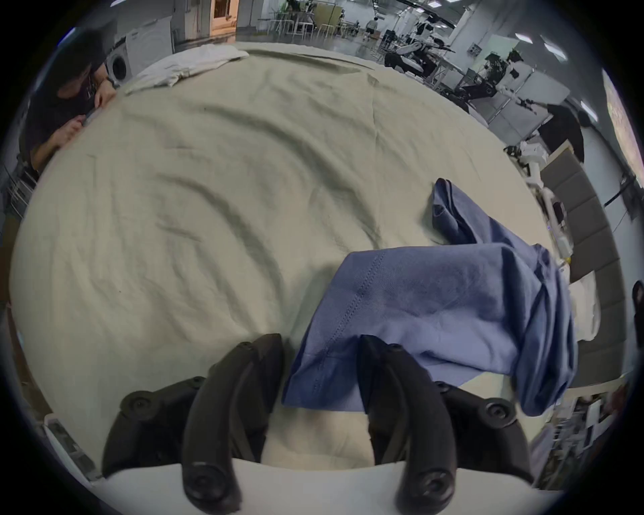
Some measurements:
What distance is pixel 331,310 from the camera at?
Options: 10 cm | 5 cm
=> 10 cm
Let me know the depth of pixel 249,272.
Options: 11 cm | 7 cm
=> 11 cm
From the camera's point of view, is pixel 283,98 more than 40 cm away?
Options: Yes | No
=> No
Which is the more distant of pixel 303,123 and pixel 222,250?
Options: pixel 303,123 | pixel 222,250
=> pixel 303,123
Does pixel 258,209 lie beyond 20 cm of the camera?
Options: No | Yes
=> No
